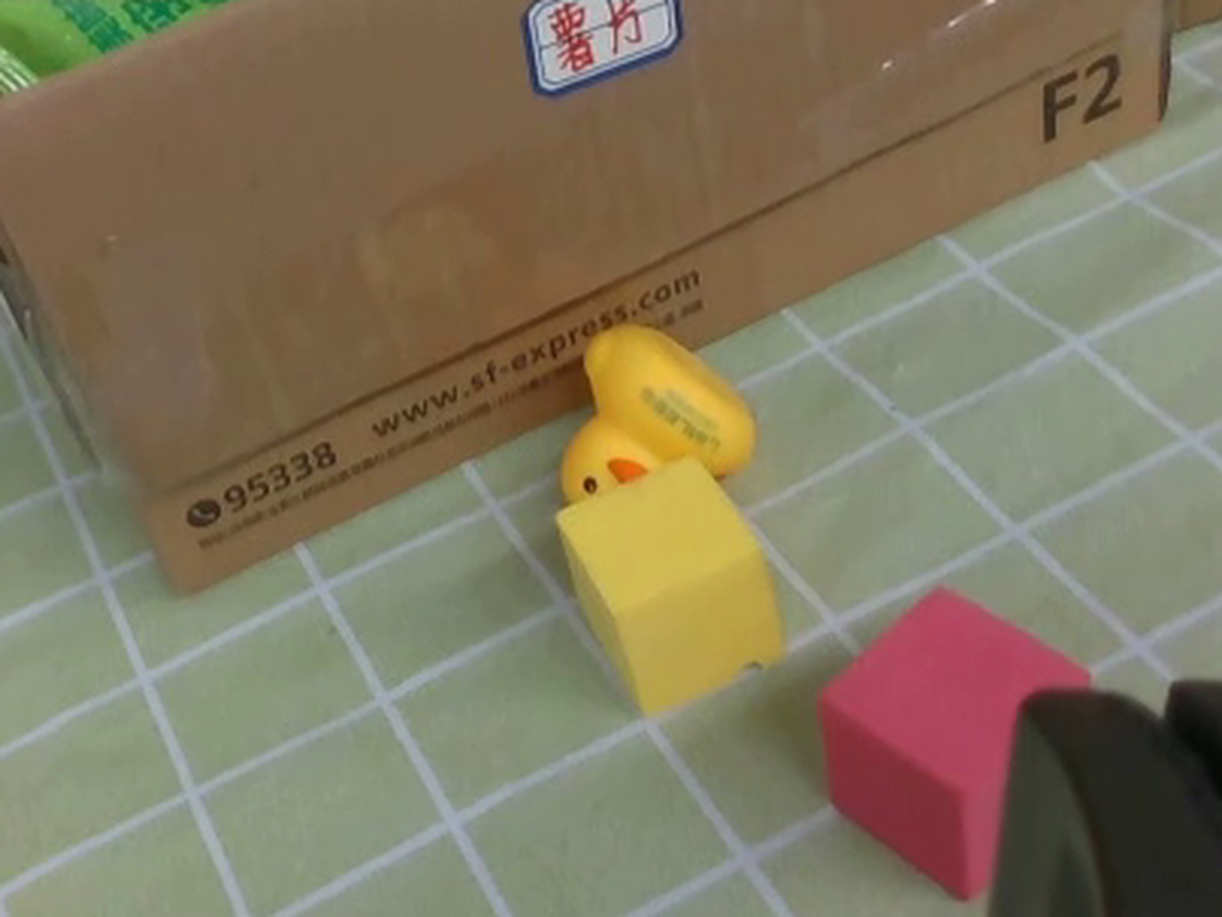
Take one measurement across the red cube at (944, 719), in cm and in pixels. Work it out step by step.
Actual span ~ 5.2 cm
Opposite edges: (877, 837), (1002, 619)
Span in pixels = sqrt((1002 - 877)**2 + (837 - 619)**2) = 251 px
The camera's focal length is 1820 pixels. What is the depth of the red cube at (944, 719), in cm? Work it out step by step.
Depth = focal length * actual span / span in pixels = 1820 * 5.2 / 251 = 37.7 cm
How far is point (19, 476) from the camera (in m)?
0.53
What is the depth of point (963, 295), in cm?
50.4
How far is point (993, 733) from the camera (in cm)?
35.5
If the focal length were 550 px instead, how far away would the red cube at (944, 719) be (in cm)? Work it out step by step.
Depth = focal length * actual span / span in pixels = 550 * 5.2 / 251 = 11.4 cm
